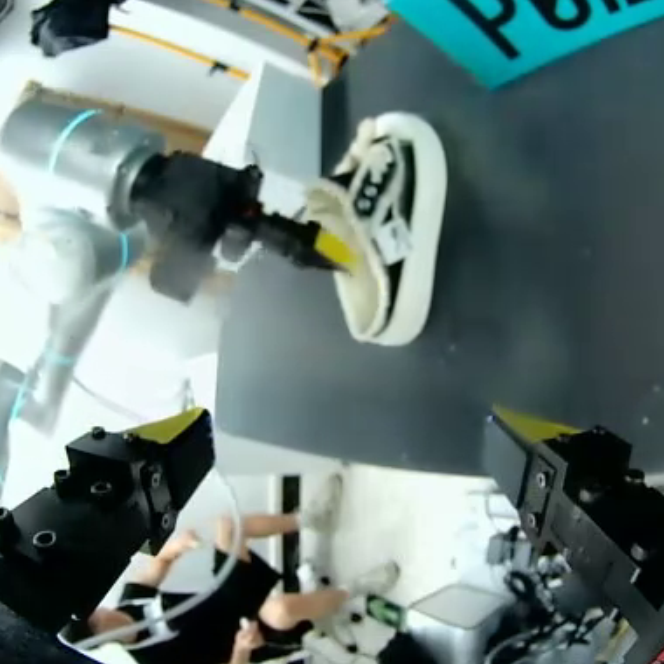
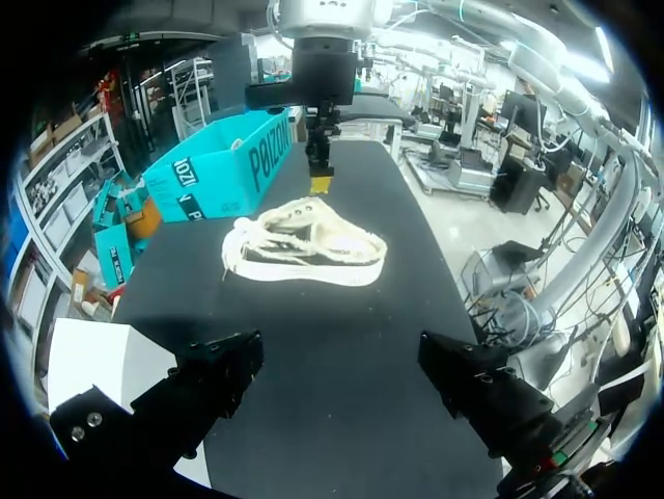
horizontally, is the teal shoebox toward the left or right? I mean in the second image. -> Left
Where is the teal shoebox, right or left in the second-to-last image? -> Right
